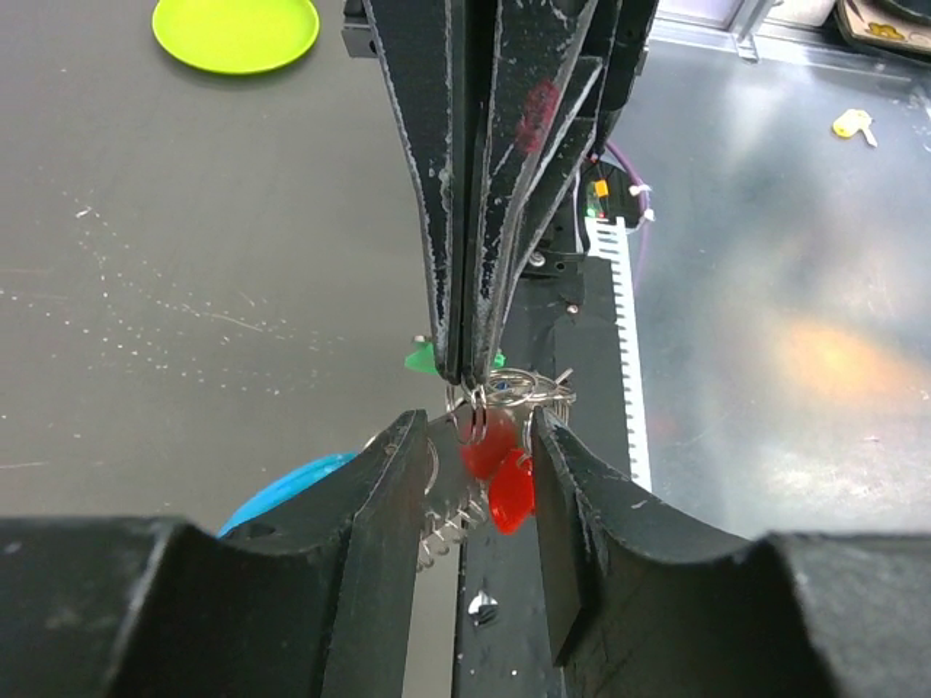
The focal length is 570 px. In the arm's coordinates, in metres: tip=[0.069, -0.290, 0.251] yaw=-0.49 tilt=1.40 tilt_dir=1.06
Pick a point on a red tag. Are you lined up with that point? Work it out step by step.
Red tag: pixel (512, 502)
Going straight down, the gripper lands at: (476, 423)
Offset right in the image ≈ 0.012 m
Offset up in the image ≈ -0.016 m
Image right, in the arm's axes = (cos(yaw), sin(yaw)) = (cos(-0.49), sin(-0.49)) = (0.882, -0.471)
Image up, in the arm's axes = (-sin(yaw), cos(yaw)) = (0.471, 0.882)
Move = offset right × image right + offset up × image up = 0.012 × (0.882, -0.471) + (-0.016) × (0.471, 0.882) = (0.003, -0.020) m
Target = tip + move = (0.069, -0.290) + (0.003, -0.020) = (0.072, -0.310) m
Distance to move = √(0.003² + (-0.020)²) = 0.02022 m
Lined up (within 0.02 m)? 0.02022 ≥ 0.02, so no
